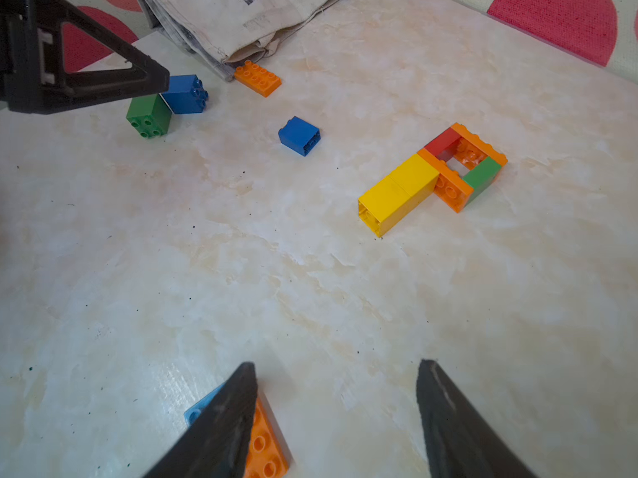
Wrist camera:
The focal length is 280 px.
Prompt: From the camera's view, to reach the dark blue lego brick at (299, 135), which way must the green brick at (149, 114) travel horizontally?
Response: right

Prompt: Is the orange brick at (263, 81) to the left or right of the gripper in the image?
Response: left

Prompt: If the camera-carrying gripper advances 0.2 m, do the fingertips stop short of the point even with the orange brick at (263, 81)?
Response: yep

